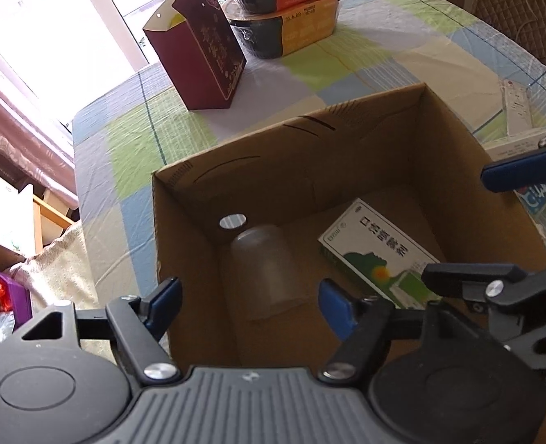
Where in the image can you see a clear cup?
[267,270]

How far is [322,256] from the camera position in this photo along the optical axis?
0.273 m

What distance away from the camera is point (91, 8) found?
38.54 inches

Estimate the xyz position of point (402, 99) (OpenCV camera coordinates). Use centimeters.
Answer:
(9.4, -8.6, 19.2)

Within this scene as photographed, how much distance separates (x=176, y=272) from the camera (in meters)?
0.175

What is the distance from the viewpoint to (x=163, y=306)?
0.113 meters

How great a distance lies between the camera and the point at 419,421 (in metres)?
0.043

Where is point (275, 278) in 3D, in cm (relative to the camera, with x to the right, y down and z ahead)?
(0.3, 4.6, 24.9)

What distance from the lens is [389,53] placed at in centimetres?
38.7

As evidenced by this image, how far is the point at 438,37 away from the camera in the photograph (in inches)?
15.45

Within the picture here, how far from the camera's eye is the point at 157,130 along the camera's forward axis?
0.392 metres

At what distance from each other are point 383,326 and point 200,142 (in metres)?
0.335

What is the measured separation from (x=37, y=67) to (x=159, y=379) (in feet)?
5.475

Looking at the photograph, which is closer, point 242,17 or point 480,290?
point 480,290

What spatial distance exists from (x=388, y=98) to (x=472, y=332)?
0.544 feet

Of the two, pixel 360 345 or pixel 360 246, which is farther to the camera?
pixel 360 246

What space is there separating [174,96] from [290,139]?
304mm

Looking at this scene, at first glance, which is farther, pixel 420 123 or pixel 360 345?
pixel 420 123
